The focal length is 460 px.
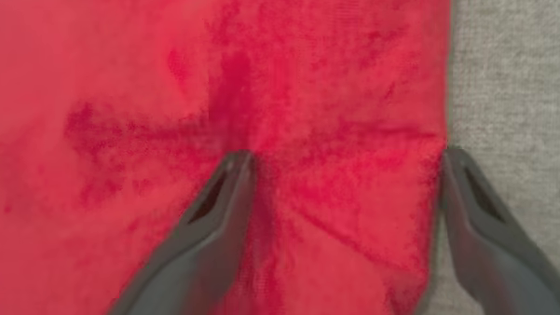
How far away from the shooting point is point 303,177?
102 millimetres

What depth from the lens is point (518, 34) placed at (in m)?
0.087

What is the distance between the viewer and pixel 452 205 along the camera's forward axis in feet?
0.276

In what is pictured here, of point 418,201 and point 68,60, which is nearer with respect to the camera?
point 418,201

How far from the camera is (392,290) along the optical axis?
0.090m

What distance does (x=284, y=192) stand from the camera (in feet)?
0.339

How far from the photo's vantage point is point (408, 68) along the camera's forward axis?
3.70 inches

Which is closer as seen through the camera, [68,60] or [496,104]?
[496,104]

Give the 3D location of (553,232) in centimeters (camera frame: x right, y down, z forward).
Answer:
(4.9, 1.4, 7.9)

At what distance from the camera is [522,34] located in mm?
86

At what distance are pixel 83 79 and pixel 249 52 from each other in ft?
0.164

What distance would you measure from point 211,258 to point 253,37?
5.2 cm

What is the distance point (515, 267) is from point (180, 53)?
8.9 cm

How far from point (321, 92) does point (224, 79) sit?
0.082ft

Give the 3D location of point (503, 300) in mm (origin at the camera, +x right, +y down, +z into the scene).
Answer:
(35, 22, 69)

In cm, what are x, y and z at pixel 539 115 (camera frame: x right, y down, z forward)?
(5.0, -0.8, 8.3)

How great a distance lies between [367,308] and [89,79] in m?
0.093

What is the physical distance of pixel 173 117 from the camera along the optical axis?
115mm

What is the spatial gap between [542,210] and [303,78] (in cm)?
5.5

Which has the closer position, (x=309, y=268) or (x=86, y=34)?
(x=309, y=268)

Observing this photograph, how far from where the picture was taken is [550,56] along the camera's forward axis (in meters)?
0.083
